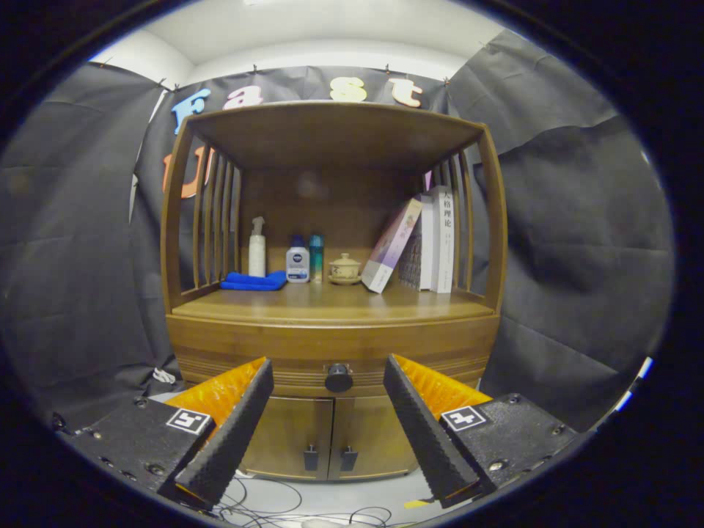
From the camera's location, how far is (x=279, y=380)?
30.6 cm

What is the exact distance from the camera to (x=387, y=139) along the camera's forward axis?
1.454ft

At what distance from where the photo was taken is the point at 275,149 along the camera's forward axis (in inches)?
18.62

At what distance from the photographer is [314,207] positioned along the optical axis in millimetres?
642

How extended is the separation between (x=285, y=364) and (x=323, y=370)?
57mm

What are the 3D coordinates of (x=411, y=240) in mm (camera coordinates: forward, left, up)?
(587, -151, 67)

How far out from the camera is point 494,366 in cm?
80.9

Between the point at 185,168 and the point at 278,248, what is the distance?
1.240ft

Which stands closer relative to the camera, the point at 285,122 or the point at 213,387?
the point at 213,387

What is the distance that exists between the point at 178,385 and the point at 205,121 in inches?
49.68

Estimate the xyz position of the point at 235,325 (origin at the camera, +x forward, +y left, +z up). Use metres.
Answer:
(0.292, 0.161, -0.099)

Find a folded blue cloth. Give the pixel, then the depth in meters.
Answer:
[254, 281], 0.492 meters

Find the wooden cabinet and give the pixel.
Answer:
[334, 308]

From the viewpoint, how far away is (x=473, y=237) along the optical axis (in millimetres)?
431

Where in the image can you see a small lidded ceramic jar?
(344, 268)

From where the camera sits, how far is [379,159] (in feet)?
1.872

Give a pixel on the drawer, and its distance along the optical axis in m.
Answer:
[334,351], 0.311 m

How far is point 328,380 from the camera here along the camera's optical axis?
0.883 feet

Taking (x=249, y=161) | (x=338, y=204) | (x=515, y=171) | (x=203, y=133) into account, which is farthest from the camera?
(x=515, y=171)

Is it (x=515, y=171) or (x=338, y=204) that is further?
(x=515, y=171)

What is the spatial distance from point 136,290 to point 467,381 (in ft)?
4.349
